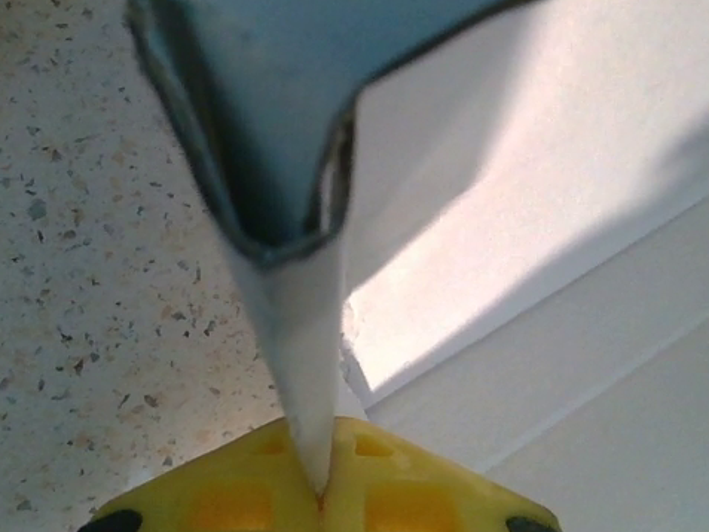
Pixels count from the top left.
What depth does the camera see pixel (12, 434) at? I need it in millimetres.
129 mm
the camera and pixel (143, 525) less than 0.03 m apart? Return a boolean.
false
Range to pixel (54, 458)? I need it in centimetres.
13.0 cm
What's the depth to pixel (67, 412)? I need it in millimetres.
132 mm
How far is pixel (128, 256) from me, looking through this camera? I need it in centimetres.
14.0 cm
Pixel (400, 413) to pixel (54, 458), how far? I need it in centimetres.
8.5 cm
